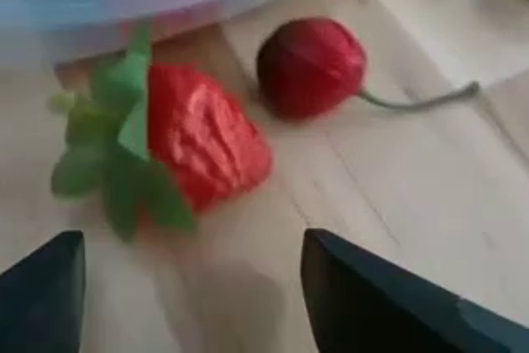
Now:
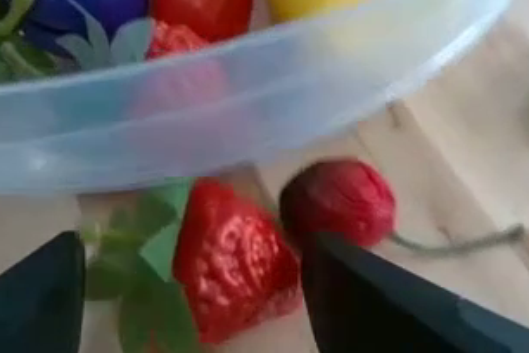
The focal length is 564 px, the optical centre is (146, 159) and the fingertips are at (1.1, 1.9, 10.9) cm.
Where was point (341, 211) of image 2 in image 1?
[318, 61]
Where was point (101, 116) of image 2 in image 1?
out of view
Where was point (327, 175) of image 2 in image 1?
[303, 30]
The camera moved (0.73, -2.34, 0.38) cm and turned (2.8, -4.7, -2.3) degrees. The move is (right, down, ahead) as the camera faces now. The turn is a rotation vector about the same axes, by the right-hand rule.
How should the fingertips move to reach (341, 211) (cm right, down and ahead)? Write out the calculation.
Same point in image 1: (318, 61)
Lens distortion: small
Corrected for the turn = (318, 61) rotated by (-2.8, 4.7, 2.3) degrees = (372, 95)
Parallax in y = 95 - 211 = -116 px
Pixels from centre = 95 - 159 = -64 px
Depth = (focal length * move down - pixels from centre * move ahead) / parallax = (564 * (-2.34) - (-64) * 0.38) / (-116) = (-1319.76 - (-24.32)) / (-116) = -1295.44 / (-116) = 11.2 cm
Right of the camera = (x - centre x) * depth / focal length = (341 - 146) * 11.2 / 564 = 3.9 cm
Down from the camera = (y - centre y) * depth / focal length = (211 - 159) * 11.2 / 564 = 1.0 cm
Offset = (right, down, depth) - fingertips = (3.9, 1.0, 11.2) - (1.1, 1.9, 10.9) = (2.8, -0.9, 0.3) cm
If I closed now, would that point be between the fingertips? maybe
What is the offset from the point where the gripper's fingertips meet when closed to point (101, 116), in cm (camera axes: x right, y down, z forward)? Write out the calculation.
Same point in image 1: out of view, so can't triangulate
Depth by eye: about 9.2 cm
Right of the camera = (x - centre x) * depth / focal length = (101 - 146) * 9.2 / 564 = -0.7 cm
Down from the camera = (y - centre y) * depth / focal length = (116 - 159) * 9.2 / 564 = -0.7 cm
Offset = (right, down, depth) - fingertips = (-0.7, -0.7, 9.2) - (1.1, 1.9, 10.9) = (-1.8, -2.6, -1.7) cm
If I closed now, would that point be between the fingertips? no
